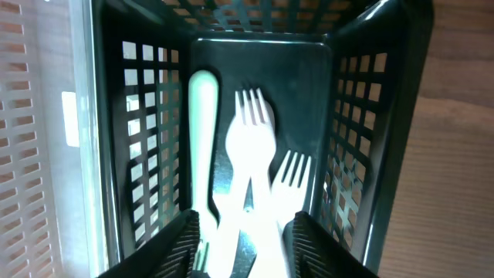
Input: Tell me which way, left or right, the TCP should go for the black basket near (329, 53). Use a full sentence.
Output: To center on the black basket, the arm must translate right.
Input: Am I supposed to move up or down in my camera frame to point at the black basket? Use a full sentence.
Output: As shown by the wrist cam, the gripper reaches the black basket in aim by moving up.
